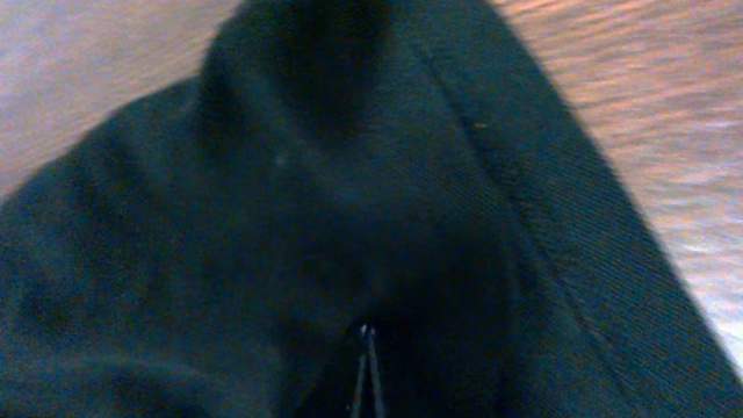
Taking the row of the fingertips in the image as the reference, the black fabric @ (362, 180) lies above it.
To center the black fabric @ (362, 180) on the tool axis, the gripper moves 0 centimeters left and 4 centimeters up.
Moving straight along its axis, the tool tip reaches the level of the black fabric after 2 centimeters.
